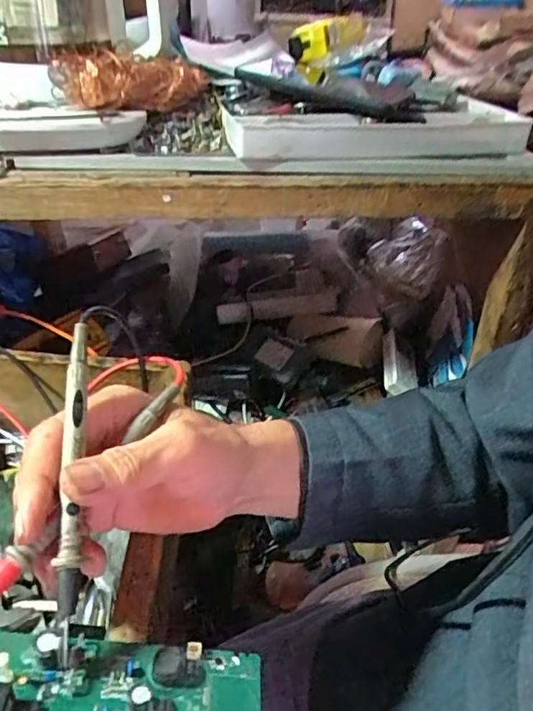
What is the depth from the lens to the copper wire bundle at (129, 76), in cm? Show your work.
Opposite edges: (49, 77), (209, 82)
Real span across the line of sight ~ 14.6 cm
Span in pixels = sqrt((209 - 49)**2 + (82 - 77)**2) = 160 px
Focal length ~ 570 px
Depth = focal length * real span / span in pixels = 570 * 14.6 / 160 = 52.0 cm
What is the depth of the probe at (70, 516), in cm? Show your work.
Opposite edges: (75, 325), (61, 670)
Real span across the line of sight ~ 15.3 cm
Span in pixels = sqrt((75 - 61)**2 + (670 - 325)**2) = 345 px
Depth = focal length * real span / span in pixels = 570 * 15.3 / 345 = 25.3 cm
